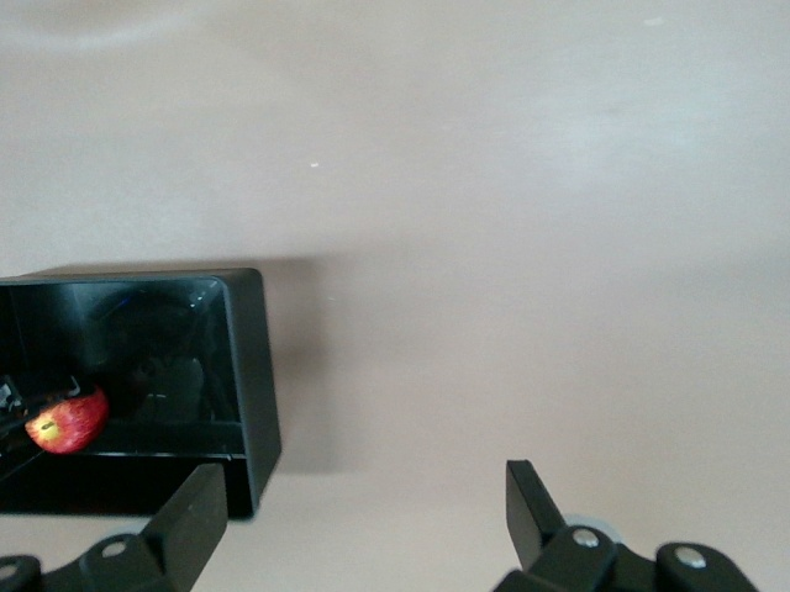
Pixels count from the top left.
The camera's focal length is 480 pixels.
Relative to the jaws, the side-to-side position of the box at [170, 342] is 23.2 cm left.
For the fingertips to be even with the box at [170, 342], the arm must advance 35.2 cm.
